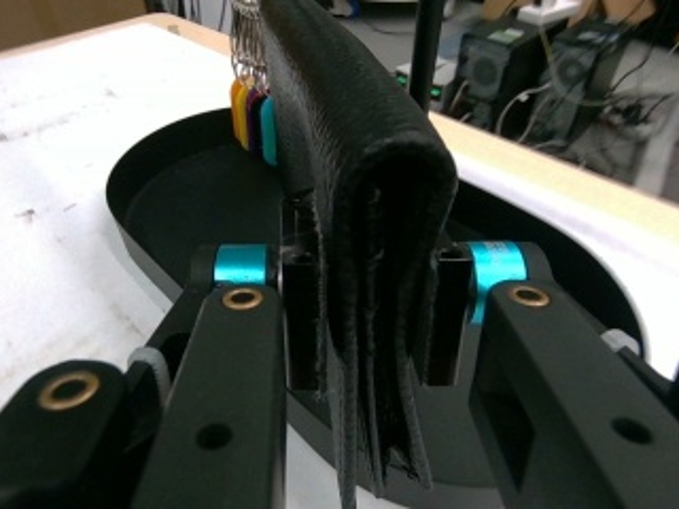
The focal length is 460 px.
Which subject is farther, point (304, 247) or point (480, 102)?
point (480, 102)

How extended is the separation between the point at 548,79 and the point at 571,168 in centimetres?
129.5

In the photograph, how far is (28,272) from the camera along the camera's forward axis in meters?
0.25

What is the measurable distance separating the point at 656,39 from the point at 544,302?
270.0 cm

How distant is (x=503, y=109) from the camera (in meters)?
1.46

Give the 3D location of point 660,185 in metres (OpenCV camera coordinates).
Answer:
(0.897, -0.193, 1.313)

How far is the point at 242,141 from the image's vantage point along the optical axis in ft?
1.00

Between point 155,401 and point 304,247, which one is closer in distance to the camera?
point 155,401

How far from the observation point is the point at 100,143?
0.35 m

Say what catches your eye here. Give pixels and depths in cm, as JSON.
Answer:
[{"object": "wallet", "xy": [361, 191], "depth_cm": 7.7}, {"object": "tray", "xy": [181, 181], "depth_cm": 30.4}]

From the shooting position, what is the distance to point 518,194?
12.67 inches

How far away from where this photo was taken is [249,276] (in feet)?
0.29

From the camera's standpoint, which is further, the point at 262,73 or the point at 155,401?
the point at 262,73

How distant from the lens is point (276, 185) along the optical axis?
30.4 cm

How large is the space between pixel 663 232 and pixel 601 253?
61 millimetres

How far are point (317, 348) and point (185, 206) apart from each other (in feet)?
0.73

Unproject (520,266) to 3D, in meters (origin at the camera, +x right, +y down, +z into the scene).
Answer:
(0.034, 0.002, 0.088)

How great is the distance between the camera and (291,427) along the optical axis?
184mm
